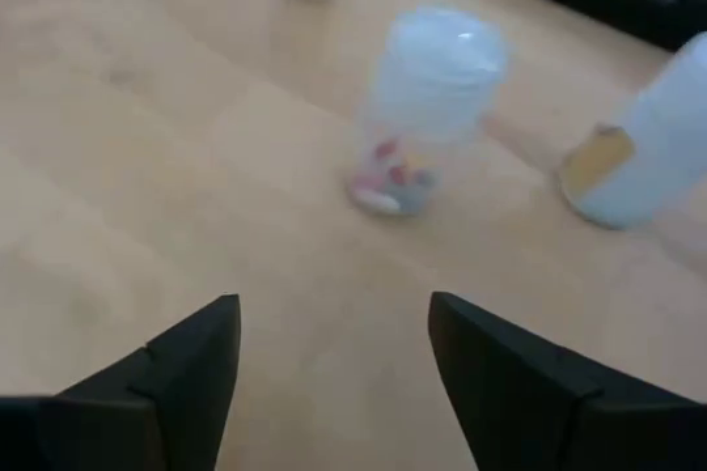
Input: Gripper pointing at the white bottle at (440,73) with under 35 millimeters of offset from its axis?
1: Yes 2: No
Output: 2: No
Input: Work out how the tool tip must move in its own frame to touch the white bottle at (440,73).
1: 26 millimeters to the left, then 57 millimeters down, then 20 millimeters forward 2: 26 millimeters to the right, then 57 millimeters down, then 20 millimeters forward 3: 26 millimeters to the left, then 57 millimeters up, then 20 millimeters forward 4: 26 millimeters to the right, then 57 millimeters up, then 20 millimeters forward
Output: 4: 26 millimeters to the right, then 57 millimeters up, then 20 millimeters forward
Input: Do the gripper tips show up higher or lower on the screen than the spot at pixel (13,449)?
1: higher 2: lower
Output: 1: higher
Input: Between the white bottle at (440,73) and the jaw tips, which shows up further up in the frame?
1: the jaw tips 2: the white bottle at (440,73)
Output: 2: the white bottle at (440,73)
